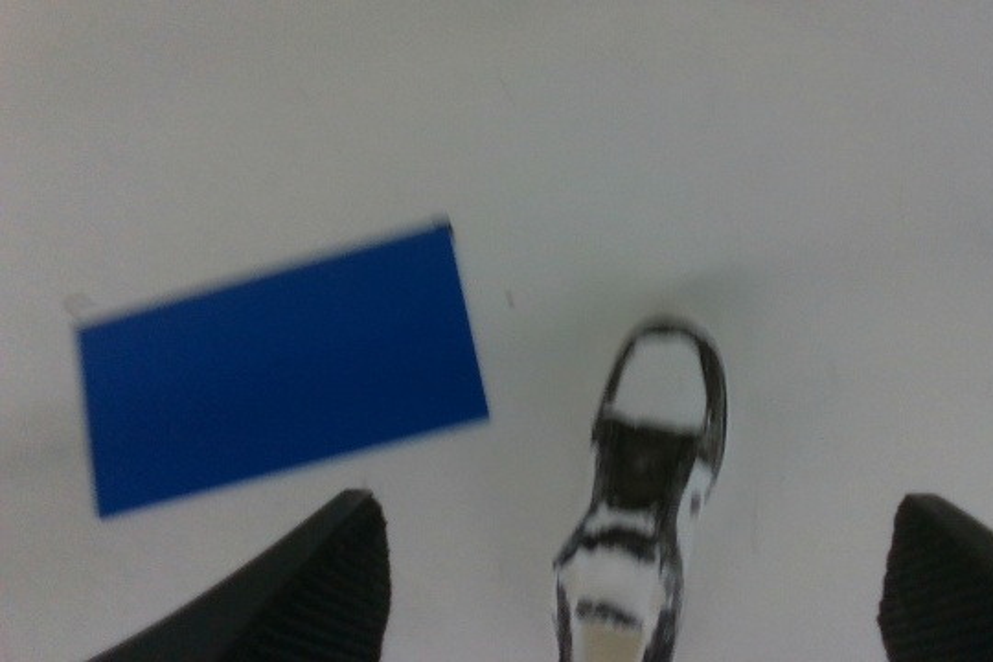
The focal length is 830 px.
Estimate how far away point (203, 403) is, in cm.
39.1
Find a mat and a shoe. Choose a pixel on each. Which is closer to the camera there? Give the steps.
Mat: pixel (276, 368), depth ≈ 38.9 cm
Shoe: pixel (644, 495), depth ≈ 29.3 cm
Comparison: 29.3 < 38.9
Answer: shoe
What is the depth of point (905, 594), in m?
0.110
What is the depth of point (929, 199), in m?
0.351
